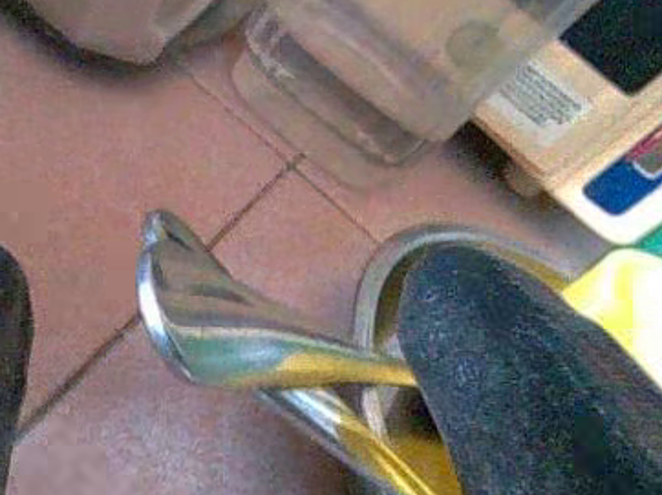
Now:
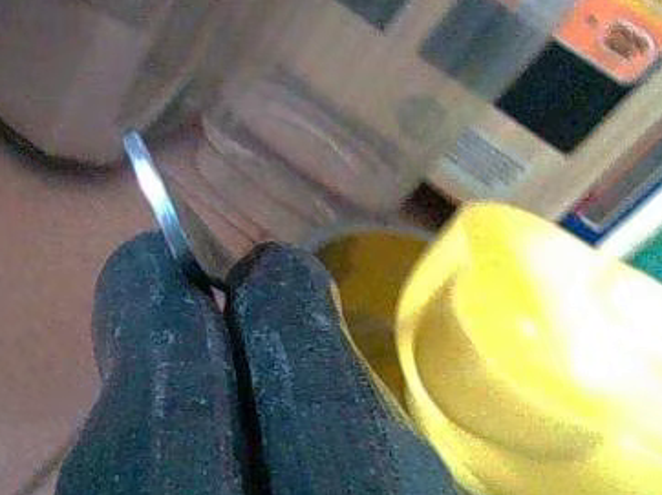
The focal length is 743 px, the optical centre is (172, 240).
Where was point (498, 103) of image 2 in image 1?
[563, 35]
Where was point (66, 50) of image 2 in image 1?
out of view
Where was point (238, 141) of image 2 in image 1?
[281, 56]
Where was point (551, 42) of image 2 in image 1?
out of view
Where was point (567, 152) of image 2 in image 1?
[631, 92]
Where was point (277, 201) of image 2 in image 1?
[315, 124]
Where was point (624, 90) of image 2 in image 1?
out of view
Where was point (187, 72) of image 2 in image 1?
out of view
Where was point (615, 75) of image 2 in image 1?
out of view
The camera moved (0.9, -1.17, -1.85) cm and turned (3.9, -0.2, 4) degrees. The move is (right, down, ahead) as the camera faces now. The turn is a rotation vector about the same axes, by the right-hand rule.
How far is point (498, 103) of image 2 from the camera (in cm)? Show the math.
Same point in image 1: (563, 35)
Lens distortion: small
Corrected for the turn = (563, 35) rotated by (-3.9, 0.2, -4) degrees = (546, 62)
Disparity in x = 546 − 498 = 48 px
Pixels from centre = 546 − 172 = 374 px
Depth = (focal length × move right − pixels from centre × move ahead) ÷ disparity = (743 × 0.9 − 374 × (-1.85)) ÷ 48 = (668.7 − (-691.9)) ÷ 48 = 1360.6 ÷ 48 = 28.3 cm
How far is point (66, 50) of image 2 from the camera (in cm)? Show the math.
Same point in image 1: out of view, so can't triangulate
Depth ≈ 21.2 cm
